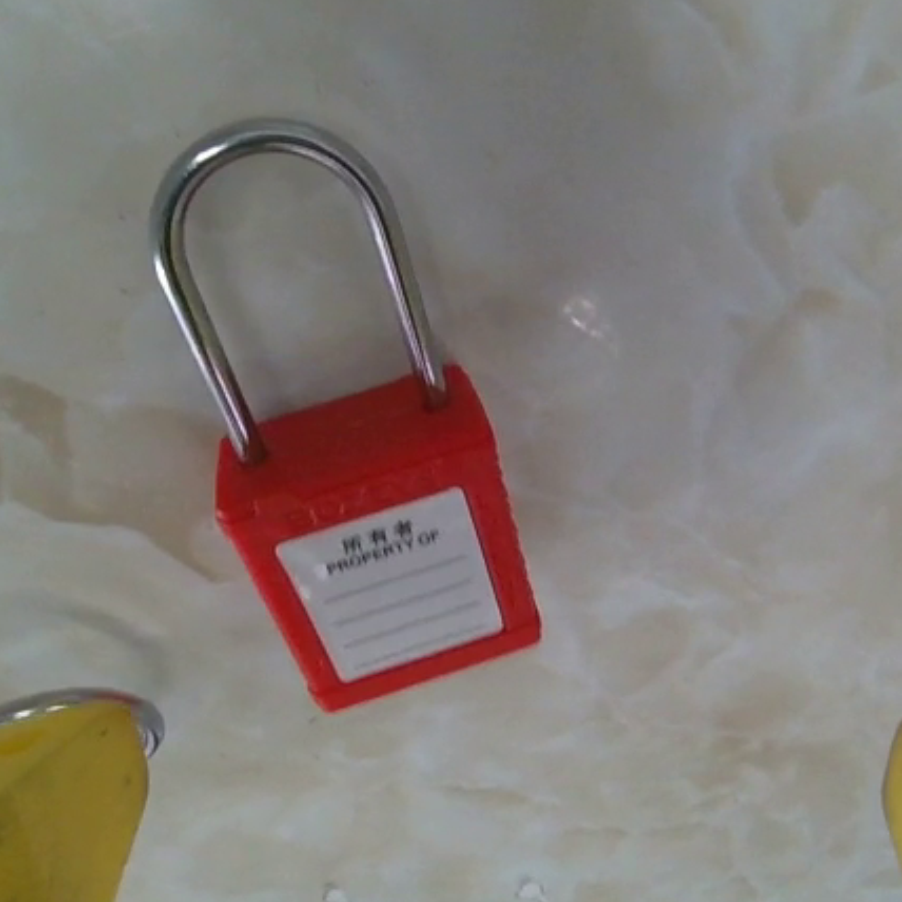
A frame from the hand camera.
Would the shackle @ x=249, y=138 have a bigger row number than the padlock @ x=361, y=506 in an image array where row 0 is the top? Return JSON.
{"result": "no"}
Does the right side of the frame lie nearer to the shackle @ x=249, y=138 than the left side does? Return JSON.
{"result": "no"}
